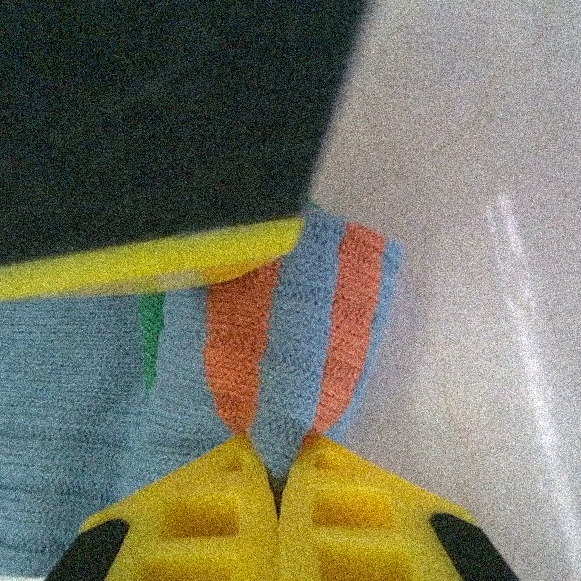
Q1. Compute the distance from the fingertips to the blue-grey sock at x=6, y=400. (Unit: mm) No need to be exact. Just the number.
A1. 77

